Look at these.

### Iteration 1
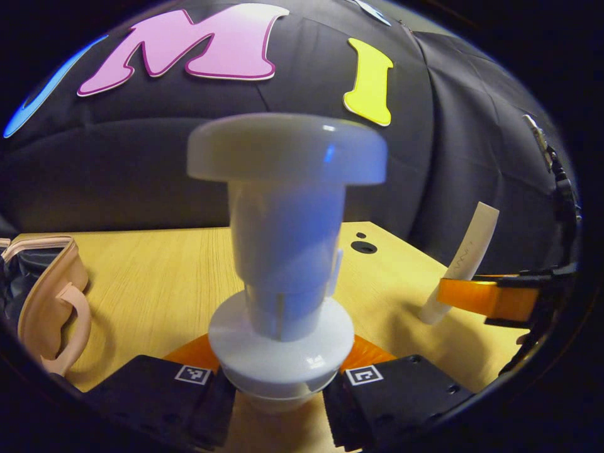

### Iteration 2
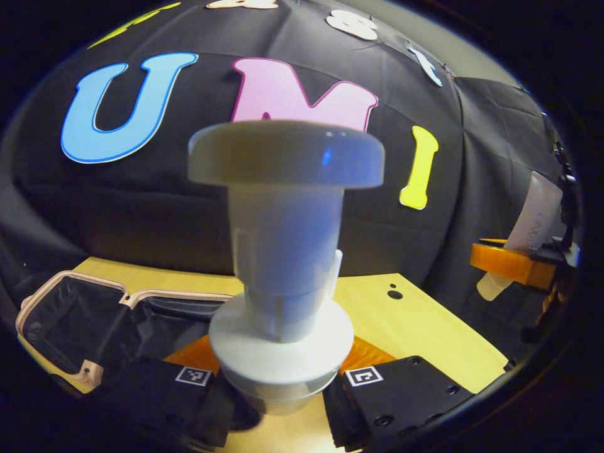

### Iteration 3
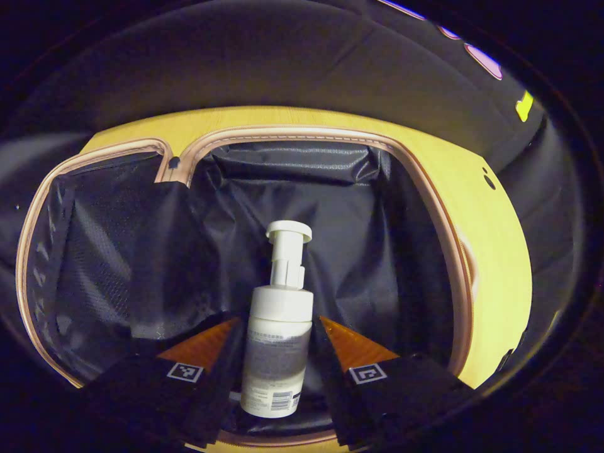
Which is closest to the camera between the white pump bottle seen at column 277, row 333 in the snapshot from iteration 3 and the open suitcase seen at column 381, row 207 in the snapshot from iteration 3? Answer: white pump bottle
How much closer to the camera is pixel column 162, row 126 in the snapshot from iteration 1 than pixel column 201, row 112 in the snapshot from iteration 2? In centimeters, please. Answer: 6
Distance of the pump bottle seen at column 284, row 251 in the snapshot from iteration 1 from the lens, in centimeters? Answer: 5
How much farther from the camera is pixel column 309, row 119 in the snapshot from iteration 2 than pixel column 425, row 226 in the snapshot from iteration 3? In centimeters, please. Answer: 21
